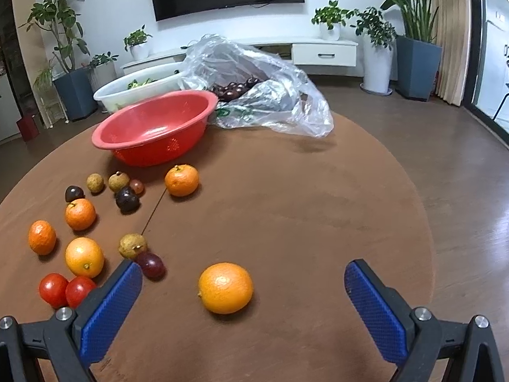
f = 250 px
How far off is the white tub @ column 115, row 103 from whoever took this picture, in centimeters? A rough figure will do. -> 40 centimeters.
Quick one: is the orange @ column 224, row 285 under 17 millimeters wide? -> no
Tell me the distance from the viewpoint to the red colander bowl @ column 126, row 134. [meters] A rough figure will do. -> It's about 0.38 meters away.
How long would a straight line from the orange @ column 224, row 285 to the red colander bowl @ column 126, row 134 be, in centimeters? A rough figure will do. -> It's about 33 centimeters.
